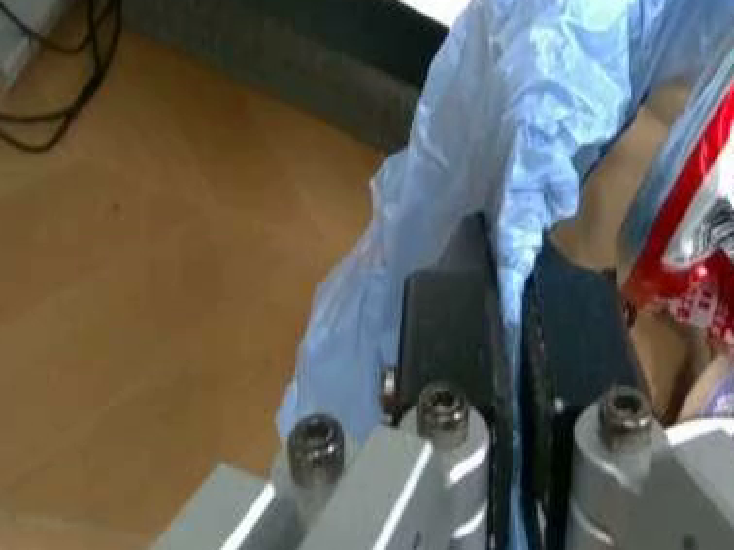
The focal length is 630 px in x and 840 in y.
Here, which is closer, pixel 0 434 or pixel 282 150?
pixel 0 434

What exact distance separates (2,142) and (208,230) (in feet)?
0.940

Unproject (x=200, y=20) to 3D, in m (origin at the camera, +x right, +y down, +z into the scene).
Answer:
(-0.268, -0.313, 1.062)

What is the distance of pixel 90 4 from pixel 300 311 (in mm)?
507

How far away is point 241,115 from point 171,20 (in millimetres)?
156

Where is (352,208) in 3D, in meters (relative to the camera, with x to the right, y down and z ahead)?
(-0.022, -0.088, 1.126)

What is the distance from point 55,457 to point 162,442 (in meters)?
0.122

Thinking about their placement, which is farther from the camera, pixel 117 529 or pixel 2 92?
pixel 2 92

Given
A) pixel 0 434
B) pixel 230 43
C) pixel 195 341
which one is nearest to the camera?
pixel 0 434

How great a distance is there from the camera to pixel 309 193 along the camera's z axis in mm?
1106

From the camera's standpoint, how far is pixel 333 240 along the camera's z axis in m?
1.088

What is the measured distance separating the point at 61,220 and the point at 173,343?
7.93 inches

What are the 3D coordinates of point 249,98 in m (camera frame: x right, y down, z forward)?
(-0.201, -0.233, 1.128)

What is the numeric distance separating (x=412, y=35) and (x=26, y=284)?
0.806m

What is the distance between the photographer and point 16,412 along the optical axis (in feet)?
2.734

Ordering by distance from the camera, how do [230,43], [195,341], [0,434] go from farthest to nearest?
[230,43]
[195,341]
[0,434]

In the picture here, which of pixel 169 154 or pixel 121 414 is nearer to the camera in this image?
pixel 121 414

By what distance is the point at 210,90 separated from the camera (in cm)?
110.3

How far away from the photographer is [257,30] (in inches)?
41.35

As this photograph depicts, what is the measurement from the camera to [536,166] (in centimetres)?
11.6

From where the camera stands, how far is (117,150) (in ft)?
3.288

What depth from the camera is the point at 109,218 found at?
96.2 cm

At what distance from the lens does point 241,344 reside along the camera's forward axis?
967 mm
